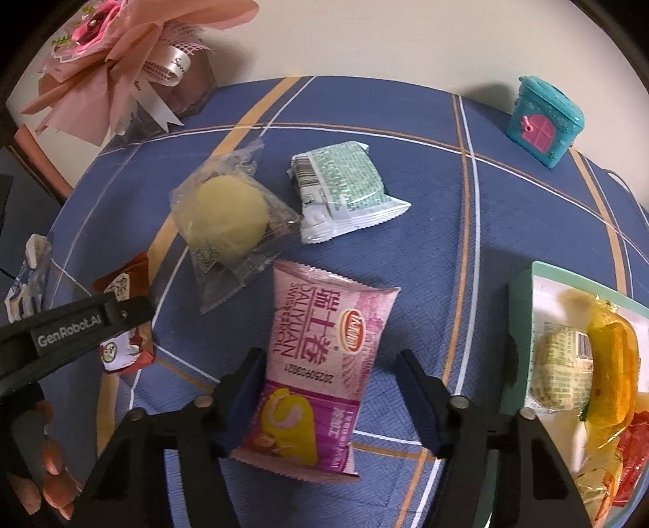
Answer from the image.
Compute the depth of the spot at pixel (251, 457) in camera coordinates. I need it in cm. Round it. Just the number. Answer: 8
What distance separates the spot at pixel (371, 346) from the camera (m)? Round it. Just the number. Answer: 0.10
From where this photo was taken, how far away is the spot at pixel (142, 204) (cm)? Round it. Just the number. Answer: 19
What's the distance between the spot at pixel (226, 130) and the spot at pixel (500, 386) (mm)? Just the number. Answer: 332
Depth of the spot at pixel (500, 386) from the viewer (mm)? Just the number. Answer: 110
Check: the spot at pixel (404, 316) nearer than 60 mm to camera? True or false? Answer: False
